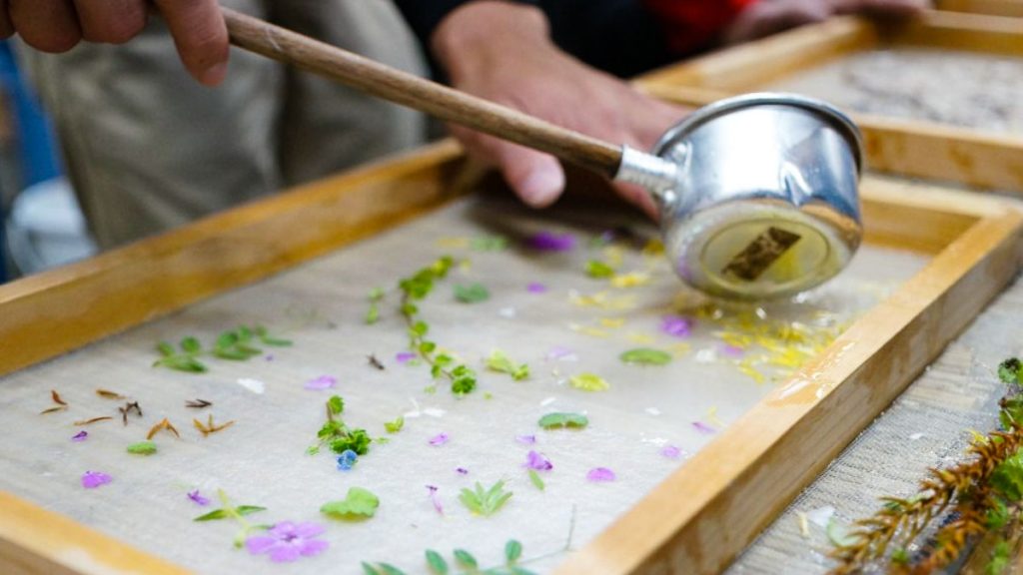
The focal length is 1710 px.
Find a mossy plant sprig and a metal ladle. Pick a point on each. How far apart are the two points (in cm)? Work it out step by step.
Mossy plant sprig: at (422, 328), depth ≈ 99.2 cm
Metal ladle: at (696, 172), depth ≈ 96.6 cm
Difference across the image ≈ 18.1 cm
Depth difference = 99.2 - 96.6 = 2.6 cm
Total distance = sqrt(difference across the image^2 + depth difference^2) = sqrt(18.1^2 + 2.6^2) = 18.3 cm
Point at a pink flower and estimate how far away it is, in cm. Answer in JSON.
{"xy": [289, 541], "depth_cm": 78.5}
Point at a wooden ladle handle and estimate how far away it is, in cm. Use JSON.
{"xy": [421, 94], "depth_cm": 97.1}
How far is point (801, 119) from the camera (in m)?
0.971
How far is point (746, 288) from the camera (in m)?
1.005
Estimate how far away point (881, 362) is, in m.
0.875
